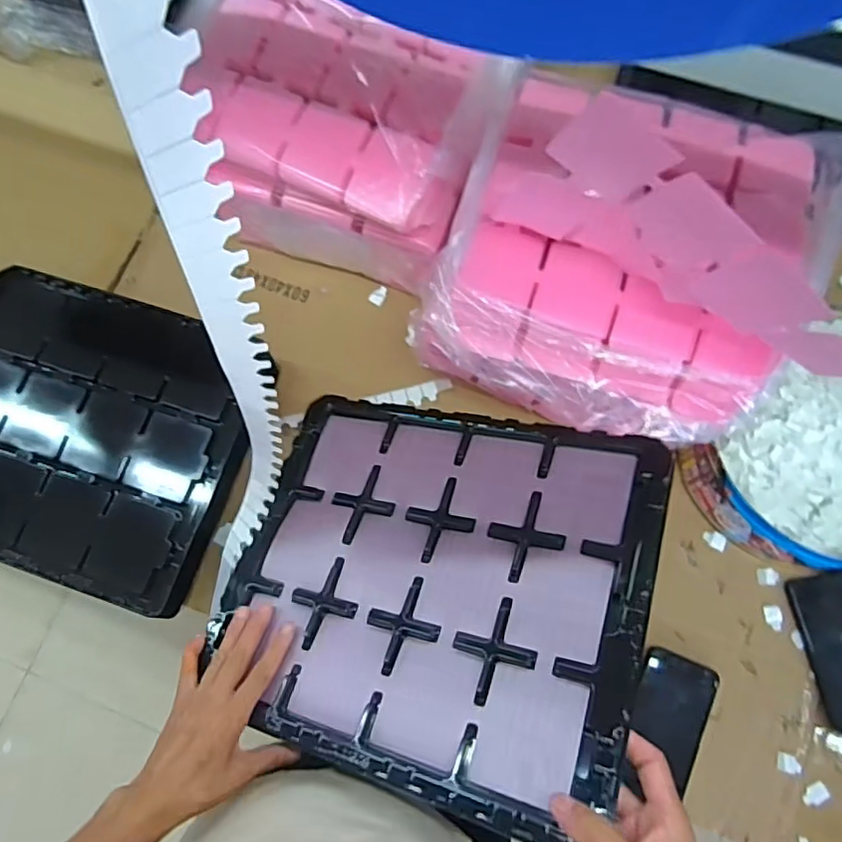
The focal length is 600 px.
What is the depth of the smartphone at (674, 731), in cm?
66.1
